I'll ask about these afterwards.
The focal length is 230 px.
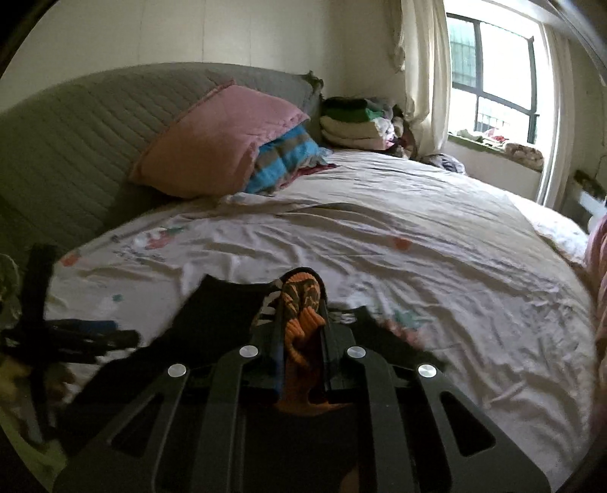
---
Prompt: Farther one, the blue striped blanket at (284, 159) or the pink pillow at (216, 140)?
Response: the blue striped blanket

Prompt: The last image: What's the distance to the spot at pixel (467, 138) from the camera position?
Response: Roughly 1.885 m.

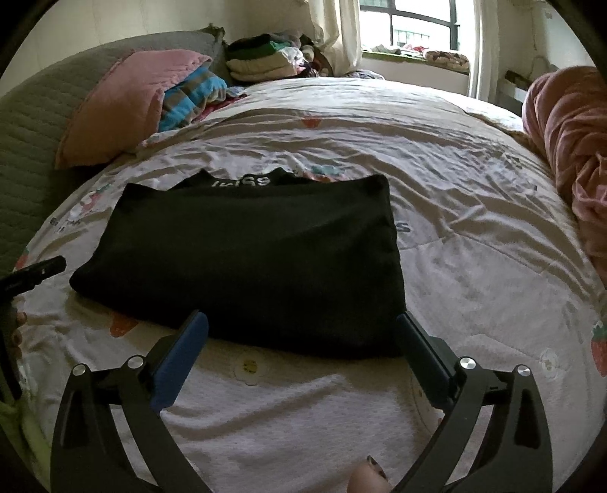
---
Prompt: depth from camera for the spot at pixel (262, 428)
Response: The spot at pixel (262, 428) sits about 0.122 m away.

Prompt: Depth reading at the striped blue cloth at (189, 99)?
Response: It's roughly 0.614 m from the lens.

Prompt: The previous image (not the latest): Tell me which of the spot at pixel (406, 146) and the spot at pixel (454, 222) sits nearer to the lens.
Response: The spot at pixel (454, 222) is closer.

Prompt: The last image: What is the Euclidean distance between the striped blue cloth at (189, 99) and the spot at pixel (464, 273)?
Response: I'd say 0.882 m.

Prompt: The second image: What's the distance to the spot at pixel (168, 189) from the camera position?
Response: I'd estimate 0.368 m.

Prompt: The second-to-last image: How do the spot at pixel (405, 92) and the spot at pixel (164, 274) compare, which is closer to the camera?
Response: It's the spot at pixel (164, 274).

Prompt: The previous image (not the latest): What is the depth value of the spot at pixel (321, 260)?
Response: 0.469 m from the camera.

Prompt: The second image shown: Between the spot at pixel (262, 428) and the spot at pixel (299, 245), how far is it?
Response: Looks like 0.158 m.

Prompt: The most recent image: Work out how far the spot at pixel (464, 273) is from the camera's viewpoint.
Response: About 0.196 m from the camera.

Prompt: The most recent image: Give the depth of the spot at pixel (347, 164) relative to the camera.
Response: About 0.357 m from the camera.

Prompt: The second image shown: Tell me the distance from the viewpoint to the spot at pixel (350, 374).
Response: Close to 0.147 m.

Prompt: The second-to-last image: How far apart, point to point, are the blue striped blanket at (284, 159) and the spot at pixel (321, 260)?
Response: Around 0.464 m, point to point.

